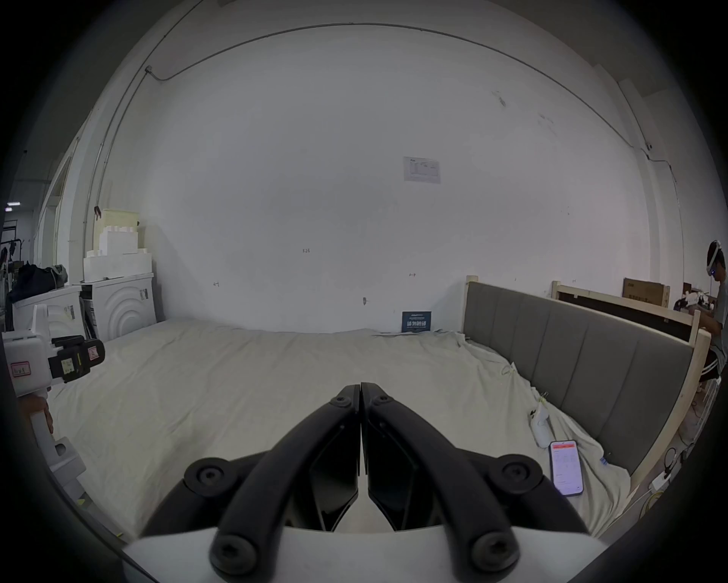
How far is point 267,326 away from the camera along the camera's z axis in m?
1.23

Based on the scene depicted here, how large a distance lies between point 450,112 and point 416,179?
0.62m

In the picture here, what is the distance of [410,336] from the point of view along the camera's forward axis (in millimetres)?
1116

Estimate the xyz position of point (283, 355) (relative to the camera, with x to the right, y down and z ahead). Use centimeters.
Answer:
(-34.6, 26.7, 84.9)

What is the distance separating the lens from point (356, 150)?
1.09m

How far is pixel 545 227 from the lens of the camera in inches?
45.38

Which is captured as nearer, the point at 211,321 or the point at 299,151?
the point at 299,151

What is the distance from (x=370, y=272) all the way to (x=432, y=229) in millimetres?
438

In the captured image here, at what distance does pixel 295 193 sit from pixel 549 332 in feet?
4.41

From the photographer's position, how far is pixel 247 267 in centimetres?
118.6

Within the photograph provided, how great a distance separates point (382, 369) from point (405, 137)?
1.28 meters

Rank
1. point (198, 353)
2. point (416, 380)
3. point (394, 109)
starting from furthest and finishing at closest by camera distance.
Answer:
point (394, 109) → point (198, 353) → point (416, 380)

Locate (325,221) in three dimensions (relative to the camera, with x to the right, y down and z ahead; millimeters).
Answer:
(-219, -396, 1157)

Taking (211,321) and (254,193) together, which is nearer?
(254,193)

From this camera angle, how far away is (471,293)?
1.07 meters

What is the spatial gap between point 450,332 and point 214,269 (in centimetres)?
150.7

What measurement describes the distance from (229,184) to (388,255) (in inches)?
44.24

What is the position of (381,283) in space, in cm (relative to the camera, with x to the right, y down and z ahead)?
(9.6, -5.0, 121.0)

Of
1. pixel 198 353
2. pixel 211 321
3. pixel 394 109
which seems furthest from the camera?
pixel 211 321

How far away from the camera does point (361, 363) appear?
0.80m

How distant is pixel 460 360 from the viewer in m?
0.76

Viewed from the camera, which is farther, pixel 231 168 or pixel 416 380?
pixel 231 168

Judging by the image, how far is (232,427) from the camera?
1.310 ft
